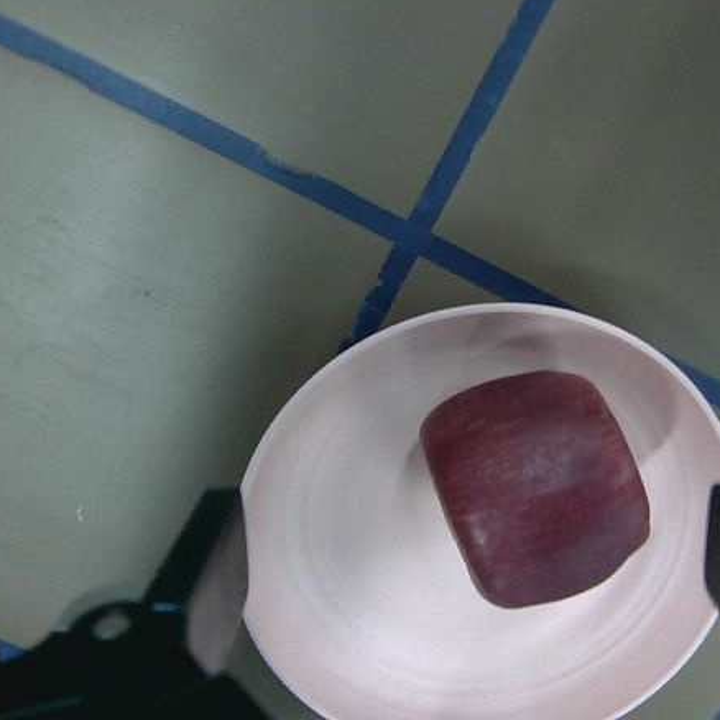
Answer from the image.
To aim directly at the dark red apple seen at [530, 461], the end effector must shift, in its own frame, down.
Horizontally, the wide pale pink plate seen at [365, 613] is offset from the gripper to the left.
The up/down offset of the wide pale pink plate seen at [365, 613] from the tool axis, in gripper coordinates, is 11.8 cm down.
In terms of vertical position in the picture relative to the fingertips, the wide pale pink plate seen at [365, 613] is further down.
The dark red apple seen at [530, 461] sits 8.4 cm from the gripper's fingertips.
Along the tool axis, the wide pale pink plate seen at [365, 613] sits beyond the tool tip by 14.7 cm.
